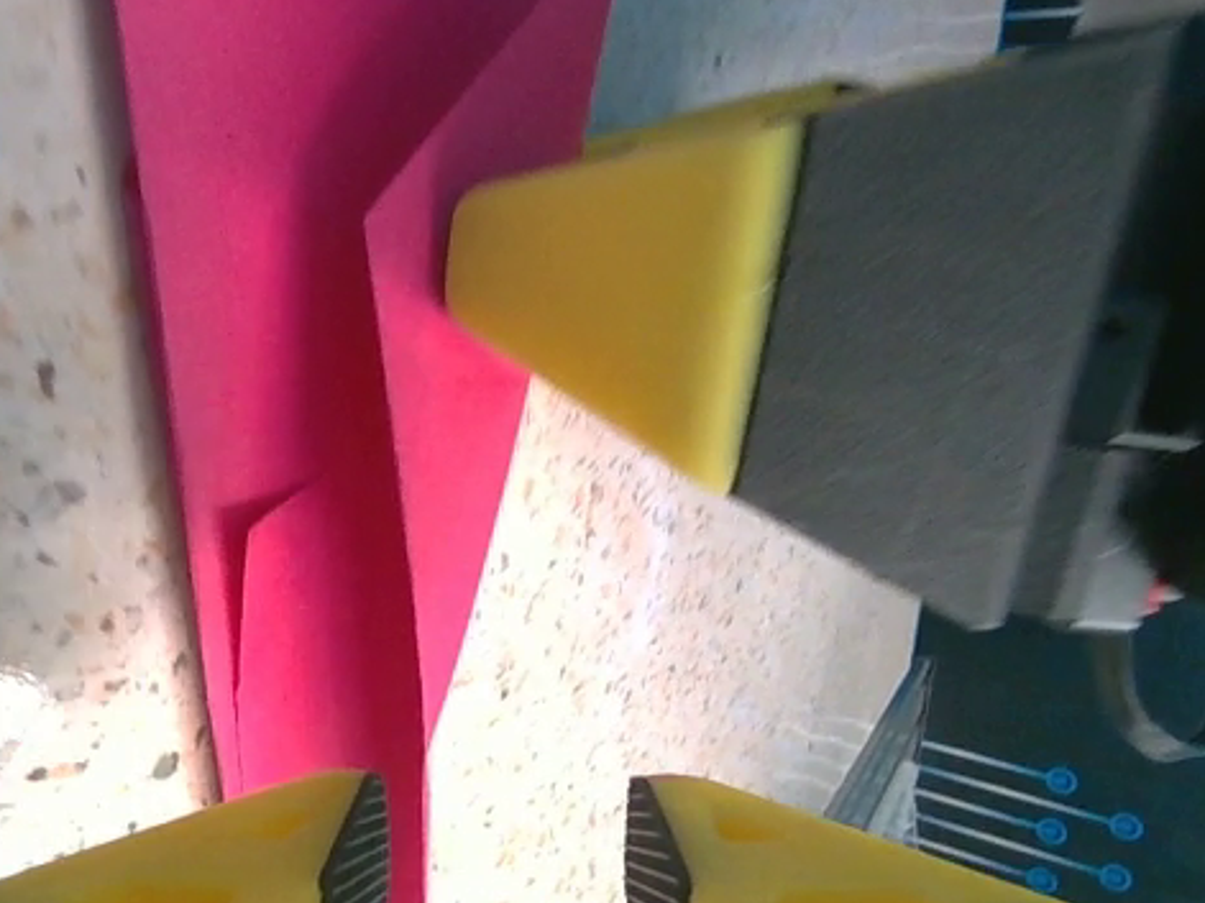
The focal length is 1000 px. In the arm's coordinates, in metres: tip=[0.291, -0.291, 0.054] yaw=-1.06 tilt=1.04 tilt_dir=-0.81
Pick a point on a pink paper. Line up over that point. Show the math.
Pink paper: pixel (359, 26)
Going straight down, the gripper lands at: (180, 697)
Gap right in the image ≈ 0.027 m
Gap up in the image ≈ 0.075 m
Image right, in the arm's axes = (cos(yaw), sin(yaw)) = (cos(-1.06), sin(-1.06)) = (0.489, -0.872)
Image up, in the arm's axes = (-sin(yaw), cos(yaw)) = (0.872, 0.489)
Move = gap right × image right + gap up × image up = 0.027 × (0.489, -0.872) + 0.075 × (0.872, 0.489) = (0.079, 0.013) m
New position = tip + move = (0.291, -0.291) + (0.079, 0.013) = (0.370, -0.278) m
Length of the move = √(0.079² + 0.013²) = 0.080 m
Already lined up (within 0.02 m)? 0.080 ≥ 0.02, so no
